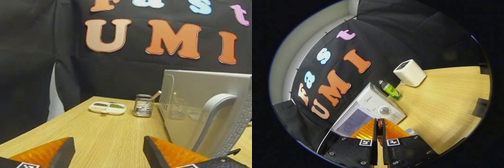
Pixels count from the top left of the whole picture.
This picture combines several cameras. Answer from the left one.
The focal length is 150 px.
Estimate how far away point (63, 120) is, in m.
0.498
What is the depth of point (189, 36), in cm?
84.0
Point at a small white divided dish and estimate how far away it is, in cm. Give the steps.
Position in the image: (108, 108)
Edges: (89, 105), (126, 109)
Apparent size = sqrt((126 - 89)^2 + (109 - 105)^2) = 37 px
True size: about 17.1 cm
Distance = focal length * true size / apparent size = 150 * 17.1 / 37 = 69.3 cm
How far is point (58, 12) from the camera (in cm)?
102.7
